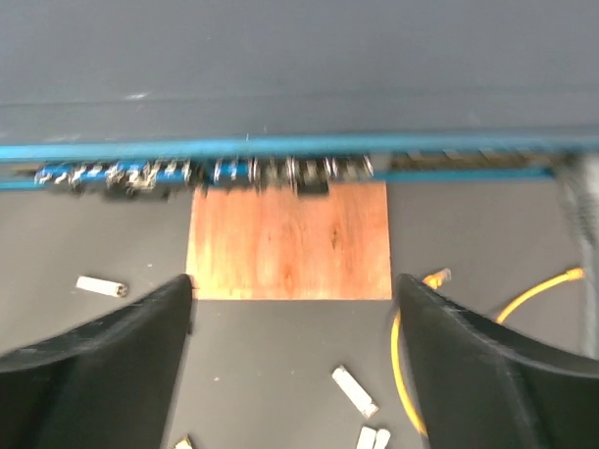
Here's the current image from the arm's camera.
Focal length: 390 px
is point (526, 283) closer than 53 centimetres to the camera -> Yes.
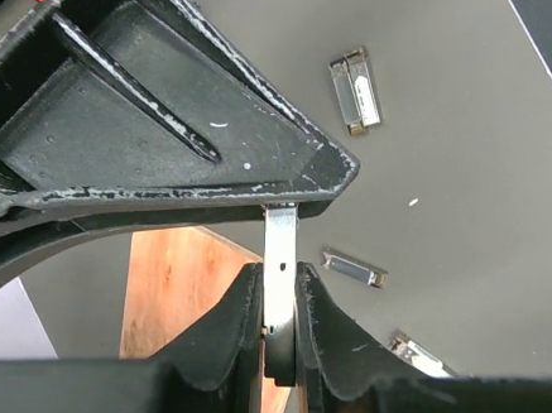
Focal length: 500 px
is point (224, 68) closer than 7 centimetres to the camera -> No.
